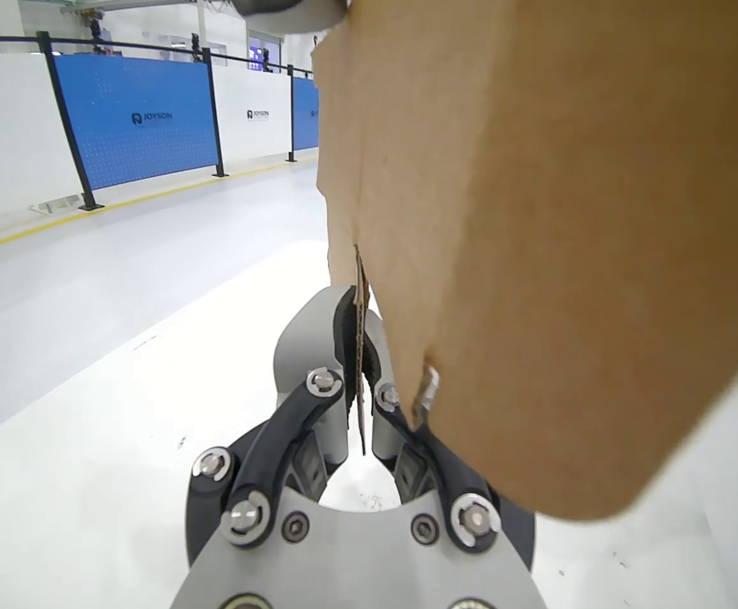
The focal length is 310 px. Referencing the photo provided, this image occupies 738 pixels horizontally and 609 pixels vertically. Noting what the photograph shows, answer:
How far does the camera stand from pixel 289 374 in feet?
0.314

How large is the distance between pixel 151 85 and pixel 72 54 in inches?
24.40

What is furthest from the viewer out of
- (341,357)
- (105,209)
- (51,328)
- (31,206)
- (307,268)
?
(105,209)

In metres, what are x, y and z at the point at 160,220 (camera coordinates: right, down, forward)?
(-1.568, -0.631, 2.208)

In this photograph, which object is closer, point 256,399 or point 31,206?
point 256,399

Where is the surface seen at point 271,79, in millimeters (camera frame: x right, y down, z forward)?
(-1172, -2722, 3633)

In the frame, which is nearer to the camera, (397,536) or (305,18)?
(397,536)

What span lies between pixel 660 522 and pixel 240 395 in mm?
393

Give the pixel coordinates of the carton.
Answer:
[535, 224]

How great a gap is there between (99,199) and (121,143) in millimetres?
488

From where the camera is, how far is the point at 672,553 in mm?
216

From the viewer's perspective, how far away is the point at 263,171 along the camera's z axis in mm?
3839

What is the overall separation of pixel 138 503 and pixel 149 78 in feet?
11.186

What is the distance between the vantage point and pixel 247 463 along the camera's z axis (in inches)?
2.65

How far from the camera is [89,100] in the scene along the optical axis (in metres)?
2.040

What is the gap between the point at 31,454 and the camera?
0.210m

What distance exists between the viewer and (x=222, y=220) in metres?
2.391

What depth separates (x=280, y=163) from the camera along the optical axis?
13.959 feet
